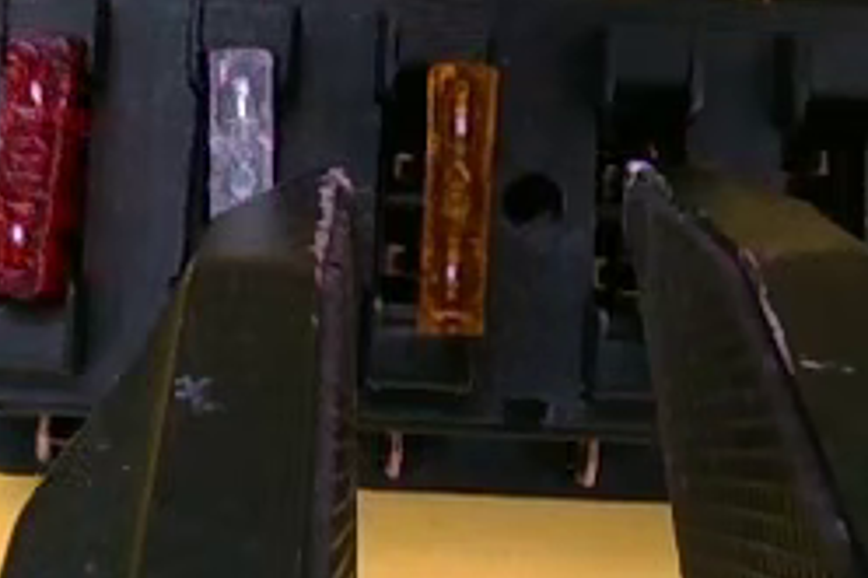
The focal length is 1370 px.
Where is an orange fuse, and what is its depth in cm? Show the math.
Location: (460, 190)
Edges: (450, 335), (465, 62)
Apparent size = sqrt((465 - 450)**2 + (335 - 62)**2) = 273 px
Physical size ~ 2.1 cm
Depth = focal length * physical size / apparent size = 1370 * 2.1 / 273 = 10.5 cm
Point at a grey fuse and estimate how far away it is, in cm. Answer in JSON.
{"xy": [246, 131], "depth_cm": 10.6}
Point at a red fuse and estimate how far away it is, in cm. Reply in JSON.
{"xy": [33, 166], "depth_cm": 10.2}
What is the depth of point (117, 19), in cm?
10.8
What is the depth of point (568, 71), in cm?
11.1
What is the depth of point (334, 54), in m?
0.11
